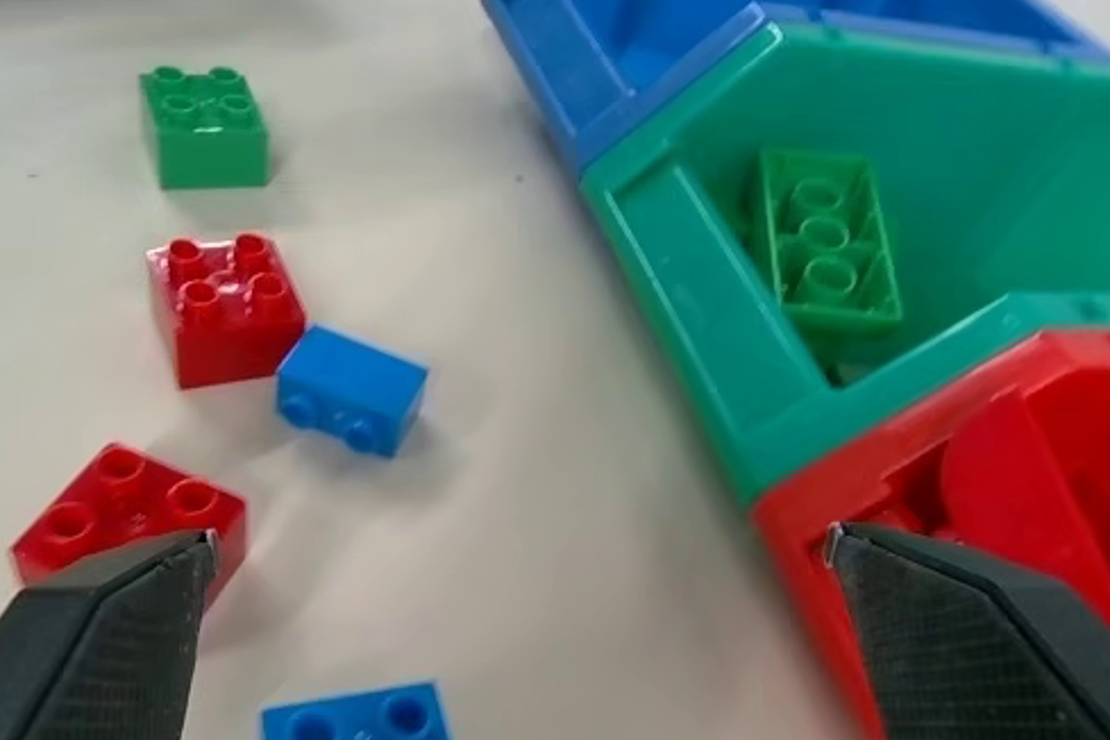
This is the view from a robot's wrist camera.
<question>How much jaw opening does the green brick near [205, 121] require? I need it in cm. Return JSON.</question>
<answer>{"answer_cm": 3.3}</answer>
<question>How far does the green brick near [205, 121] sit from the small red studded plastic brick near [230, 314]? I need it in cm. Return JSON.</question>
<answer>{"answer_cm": 8.2}</answer>
